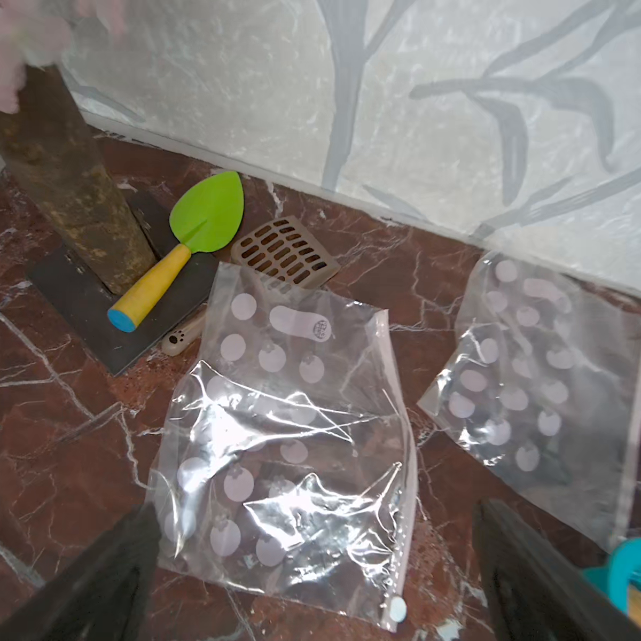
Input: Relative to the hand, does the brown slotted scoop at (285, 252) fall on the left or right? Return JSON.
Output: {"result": "left"}
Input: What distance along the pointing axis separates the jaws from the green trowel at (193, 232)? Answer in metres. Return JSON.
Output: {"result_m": 0.318}
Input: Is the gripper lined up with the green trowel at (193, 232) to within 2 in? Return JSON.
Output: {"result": false}
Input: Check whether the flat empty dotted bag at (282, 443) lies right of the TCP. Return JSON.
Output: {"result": false}
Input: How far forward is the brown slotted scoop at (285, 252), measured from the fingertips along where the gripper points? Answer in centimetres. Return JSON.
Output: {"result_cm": 30.8}
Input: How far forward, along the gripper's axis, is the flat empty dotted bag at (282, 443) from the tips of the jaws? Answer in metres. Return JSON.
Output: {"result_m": 0.178}
